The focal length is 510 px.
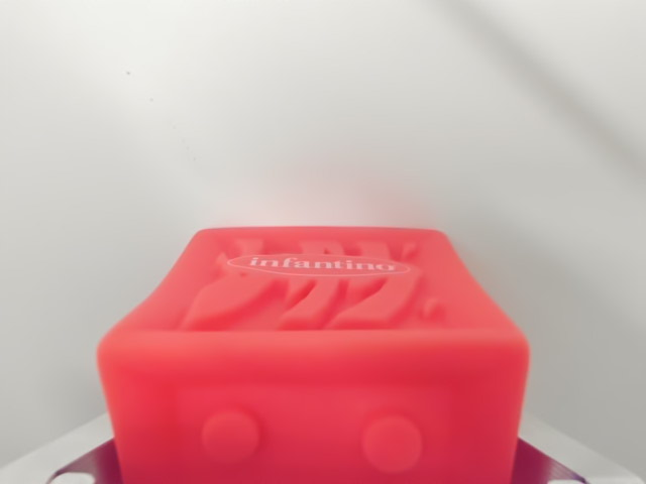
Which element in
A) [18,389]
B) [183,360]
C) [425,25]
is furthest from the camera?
[18,389]

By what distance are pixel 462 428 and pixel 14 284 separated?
9.5 cm

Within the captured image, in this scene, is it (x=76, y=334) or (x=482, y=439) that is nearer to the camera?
(x=482, y=439)

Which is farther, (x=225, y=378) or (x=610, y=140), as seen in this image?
(x=610, y=140)

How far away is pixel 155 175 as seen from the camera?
4.03 inches

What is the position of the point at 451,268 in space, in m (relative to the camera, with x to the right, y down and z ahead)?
(0.021, 0.004, 0.088)

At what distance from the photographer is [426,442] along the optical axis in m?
0.069

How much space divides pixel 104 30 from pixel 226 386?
0.232 ft

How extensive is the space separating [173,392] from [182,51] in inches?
2.49

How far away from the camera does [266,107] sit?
99mm

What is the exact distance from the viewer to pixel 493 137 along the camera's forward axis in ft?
0.330

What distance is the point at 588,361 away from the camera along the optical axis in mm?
114

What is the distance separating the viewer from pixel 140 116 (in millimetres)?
99

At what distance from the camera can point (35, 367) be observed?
0.374 feet

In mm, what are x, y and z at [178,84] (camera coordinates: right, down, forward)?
(-29, -30, 97)

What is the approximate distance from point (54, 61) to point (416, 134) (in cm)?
7.0

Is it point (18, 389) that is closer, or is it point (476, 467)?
point (476, 467)

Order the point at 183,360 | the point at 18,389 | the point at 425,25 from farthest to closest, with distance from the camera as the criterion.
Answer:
1. the point at 18,389
2. the point at 425,25
3. the point at 183,360

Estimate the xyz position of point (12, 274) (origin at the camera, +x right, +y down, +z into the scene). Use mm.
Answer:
(-67, 6, 108)

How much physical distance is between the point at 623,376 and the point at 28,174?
13.3cm

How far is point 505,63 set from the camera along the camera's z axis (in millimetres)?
97

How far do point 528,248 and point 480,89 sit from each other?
1.34 inches

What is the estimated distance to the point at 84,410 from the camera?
117 mm
